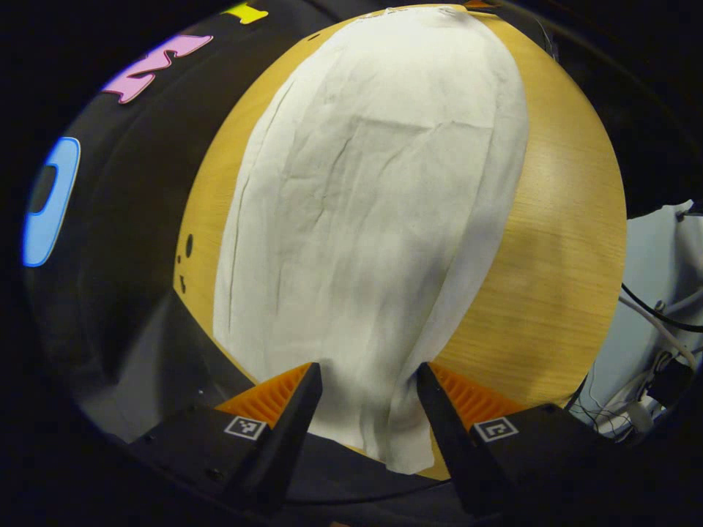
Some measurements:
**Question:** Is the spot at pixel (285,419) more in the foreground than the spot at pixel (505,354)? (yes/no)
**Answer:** yes

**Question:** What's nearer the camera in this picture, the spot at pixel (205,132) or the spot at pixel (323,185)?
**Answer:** the spot at pixel (323,185)

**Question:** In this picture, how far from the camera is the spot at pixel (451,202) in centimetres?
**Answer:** approx. 12.8 centimetres

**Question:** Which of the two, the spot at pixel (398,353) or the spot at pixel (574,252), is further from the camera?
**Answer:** the spot at pixel (398,353)

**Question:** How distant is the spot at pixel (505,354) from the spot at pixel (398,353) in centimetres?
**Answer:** approx. 6.8 centimetres

